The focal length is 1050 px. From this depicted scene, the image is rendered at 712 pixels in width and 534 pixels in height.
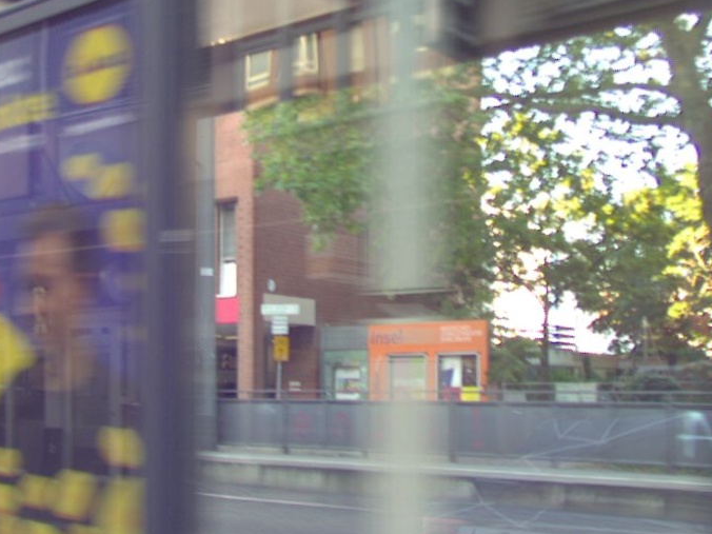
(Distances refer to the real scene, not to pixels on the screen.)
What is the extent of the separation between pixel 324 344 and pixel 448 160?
0.48 metres

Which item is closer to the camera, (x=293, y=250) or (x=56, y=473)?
(x=293, y=250)

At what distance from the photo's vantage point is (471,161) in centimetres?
236

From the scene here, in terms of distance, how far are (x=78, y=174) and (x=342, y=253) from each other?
1002mm

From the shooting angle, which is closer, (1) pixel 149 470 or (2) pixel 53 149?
(2) pixel 53 149

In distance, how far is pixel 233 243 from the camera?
2.83 metres

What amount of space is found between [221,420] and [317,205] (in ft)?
2.03

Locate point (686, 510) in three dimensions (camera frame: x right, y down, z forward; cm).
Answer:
(312, 227, 1038)

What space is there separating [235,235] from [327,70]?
537mm

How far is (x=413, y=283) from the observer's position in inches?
93.4

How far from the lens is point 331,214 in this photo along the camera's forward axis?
2506 mm

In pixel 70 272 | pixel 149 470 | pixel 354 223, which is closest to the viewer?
pixel 354 223

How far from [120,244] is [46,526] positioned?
7.30 m

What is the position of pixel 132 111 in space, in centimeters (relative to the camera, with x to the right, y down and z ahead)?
(-61, -41, 283)

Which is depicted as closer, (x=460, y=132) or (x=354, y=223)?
(x=460, y=132)

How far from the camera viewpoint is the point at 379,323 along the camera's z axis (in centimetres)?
239

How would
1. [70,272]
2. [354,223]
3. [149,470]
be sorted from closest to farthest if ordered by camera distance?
[354,223], [70,272], [149,470]

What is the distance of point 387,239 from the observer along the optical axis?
2.38 metres

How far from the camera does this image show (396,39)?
2429mm

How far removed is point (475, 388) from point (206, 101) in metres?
1.04

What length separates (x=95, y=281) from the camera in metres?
2.88

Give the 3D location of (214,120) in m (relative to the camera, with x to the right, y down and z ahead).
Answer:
(-0.38, -0.38, 2.80)

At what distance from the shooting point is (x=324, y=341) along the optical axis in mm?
2429
